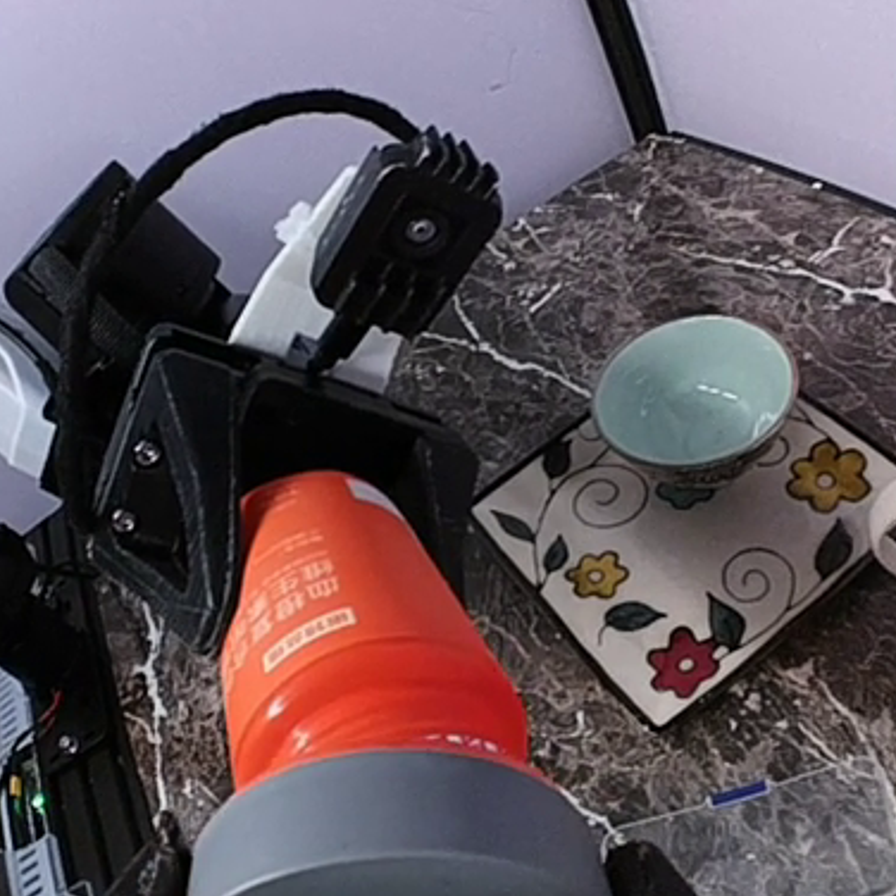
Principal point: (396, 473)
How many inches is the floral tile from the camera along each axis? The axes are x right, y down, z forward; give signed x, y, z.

(6.0, 2.4, 16.9)

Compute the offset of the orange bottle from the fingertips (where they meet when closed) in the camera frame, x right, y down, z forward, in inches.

(-0.3, -0.9, 1.4)

